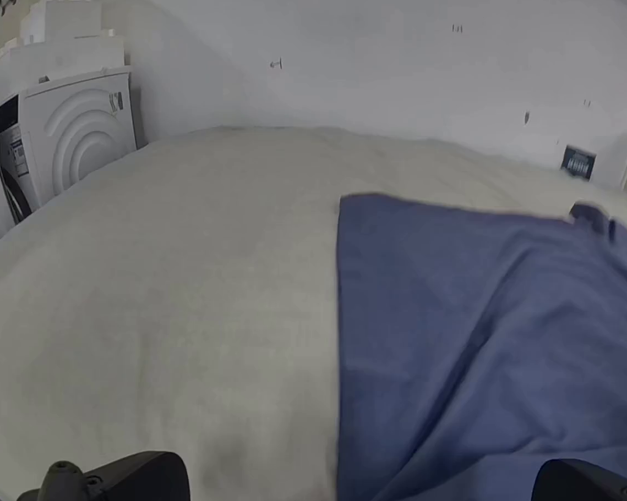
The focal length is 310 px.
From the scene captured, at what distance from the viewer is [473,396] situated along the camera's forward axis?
18.9 cm

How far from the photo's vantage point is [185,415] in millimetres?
185

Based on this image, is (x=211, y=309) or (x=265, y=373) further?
(x=211, y=309)

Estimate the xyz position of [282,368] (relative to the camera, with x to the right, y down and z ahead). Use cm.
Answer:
(-2.5, 8.6, 22.1)

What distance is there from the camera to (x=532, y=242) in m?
0.39

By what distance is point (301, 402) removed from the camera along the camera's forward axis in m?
0.20

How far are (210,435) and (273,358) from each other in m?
0.08

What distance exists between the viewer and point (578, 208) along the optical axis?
1.564ft

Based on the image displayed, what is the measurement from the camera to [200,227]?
416 mm

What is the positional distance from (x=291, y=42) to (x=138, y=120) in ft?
2.47

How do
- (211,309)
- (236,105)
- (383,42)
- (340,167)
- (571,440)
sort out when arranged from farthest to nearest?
(236,105) > (383,42) > (340,167) > (211,309) > (571,440)

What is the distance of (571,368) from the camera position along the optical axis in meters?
0.20

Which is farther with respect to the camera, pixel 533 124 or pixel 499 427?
pixel 533 124

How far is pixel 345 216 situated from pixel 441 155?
559mm

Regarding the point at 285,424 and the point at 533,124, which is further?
the point at 533,124

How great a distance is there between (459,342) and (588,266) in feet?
1.02

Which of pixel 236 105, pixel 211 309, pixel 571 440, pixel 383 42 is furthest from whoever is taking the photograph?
pixel 236 105

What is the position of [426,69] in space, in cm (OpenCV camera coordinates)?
(37.9, -68.9, 99.7)

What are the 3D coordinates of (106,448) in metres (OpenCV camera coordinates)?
(-0.152, 0.124, 0.158)

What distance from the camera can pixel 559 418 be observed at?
16.2 centimetres

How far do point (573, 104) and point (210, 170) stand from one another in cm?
134.9

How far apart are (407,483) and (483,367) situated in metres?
0.11

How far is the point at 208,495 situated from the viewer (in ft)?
0.46
